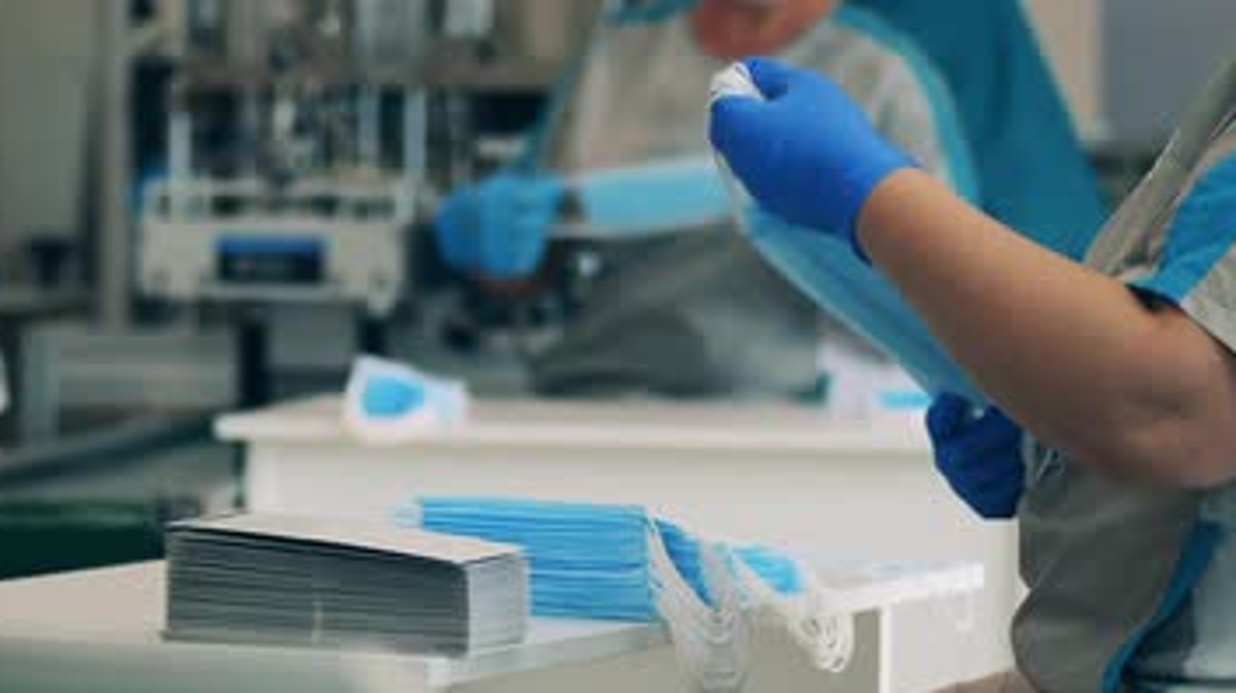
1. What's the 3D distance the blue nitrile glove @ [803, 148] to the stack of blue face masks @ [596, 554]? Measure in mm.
I get 365 millimetres.
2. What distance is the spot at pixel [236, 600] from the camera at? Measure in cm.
About 284.5 centimetres from the camera.
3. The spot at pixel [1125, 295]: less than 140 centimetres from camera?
nope
